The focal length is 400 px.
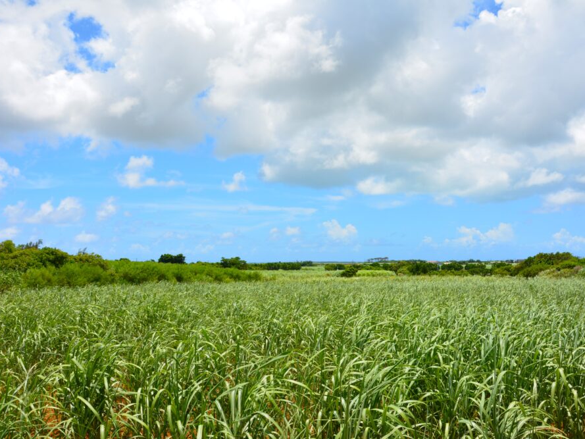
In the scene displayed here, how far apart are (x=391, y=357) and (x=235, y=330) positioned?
1.85m

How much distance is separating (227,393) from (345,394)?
0.91 meters

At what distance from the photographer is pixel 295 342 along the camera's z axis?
15.5 feet

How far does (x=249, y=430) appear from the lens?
2.75 metres

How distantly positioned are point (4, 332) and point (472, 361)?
617 cm

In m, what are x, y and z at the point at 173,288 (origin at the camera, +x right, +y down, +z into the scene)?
(-3.43, 2.01, 11.79)

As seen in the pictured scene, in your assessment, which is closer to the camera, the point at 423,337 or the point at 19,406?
the point at 19,406

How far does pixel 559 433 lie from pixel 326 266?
130 ft

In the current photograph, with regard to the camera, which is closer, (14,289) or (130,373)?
(130,373)

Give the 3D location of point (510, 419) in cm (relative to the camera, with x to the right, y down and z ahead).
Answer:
(147, 135, 269)

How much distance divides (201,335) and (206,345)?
0.70 metres

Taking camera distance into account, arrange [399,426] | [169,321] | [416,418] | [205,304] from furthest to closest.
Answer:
1. [205,304]
2. [169,321]
3. [416,418]
4. [399,426]

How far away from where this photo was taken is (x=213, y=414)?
118 inches

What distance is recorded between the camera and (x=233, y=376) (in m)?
3.69

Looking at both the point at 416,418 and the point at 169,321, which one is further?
the point at 169,321

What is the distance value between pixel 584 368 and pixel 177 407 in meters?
3.33

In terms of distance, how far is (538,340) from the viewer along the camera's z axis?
4.14m

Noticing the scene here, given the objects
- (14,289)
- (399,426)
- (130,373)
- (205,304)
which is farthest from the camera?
(14,289)

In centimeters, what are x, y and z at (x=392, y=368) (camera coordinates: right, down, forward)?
(75, 112, 302)

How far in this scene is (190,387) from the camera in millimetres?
2936

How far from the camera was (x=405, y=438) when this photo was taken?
2533 mm

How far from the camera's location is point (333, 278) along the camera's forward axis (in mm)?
24906

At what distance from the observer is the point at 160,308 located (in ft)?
23.2
